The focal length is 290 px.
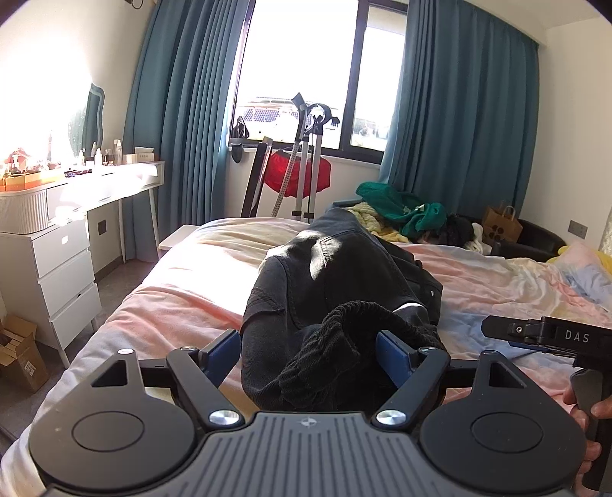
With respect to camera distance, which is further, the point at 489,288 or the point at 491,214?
the point at 491,214

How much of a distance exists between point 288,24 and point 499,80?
5.531 feet

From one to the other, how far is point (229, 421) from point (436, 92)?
2144 mm

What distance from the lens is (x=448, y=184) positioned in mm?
1832

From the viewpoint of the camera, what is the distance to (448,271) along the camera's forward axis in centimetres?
74.7

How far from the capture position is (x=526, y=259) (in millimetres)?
952

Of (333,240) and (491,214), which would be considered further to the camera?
(491,214)

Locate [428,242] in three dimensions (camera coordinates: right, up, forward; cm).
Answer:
(68.5, 13.3, 156.1)

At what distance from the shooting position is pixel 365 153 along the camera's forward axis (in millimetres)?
1912

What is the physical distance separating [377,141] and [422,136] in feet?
1.128

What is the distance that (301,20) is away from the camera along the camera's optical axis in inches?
62.08

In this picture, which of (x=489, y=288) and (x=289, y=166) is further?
(x=289, y=166)

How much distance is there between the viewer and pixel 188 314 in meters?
0.394

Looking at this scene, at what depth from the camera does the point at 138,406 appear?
5.7 cm

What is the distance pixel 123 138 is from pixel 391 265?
79.83 inches

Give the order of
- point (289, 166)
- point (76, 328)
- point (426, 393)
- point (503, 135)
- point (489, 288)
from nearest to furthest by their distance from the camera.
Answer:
point (426, 393) < point (489, 288) < point (76, 328) < point (289, 166) < point (503, 135)

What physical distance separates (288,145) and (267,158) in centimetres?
71.6

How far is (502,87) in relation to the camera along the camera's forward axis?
1.518 meters

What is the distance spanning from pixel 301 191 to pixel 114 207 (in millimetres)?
1338

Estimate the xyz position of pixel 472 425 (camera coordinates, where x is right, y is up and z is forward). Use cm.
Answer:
(3.8, -3.8, 5.2)

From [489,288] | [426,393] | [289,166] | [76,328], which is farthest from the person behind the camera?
[289,166]

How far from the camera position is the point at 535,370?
36.6 cm

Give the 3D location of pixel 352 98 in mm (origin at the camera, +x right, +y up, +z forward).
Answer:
(308, 1196, 1792)
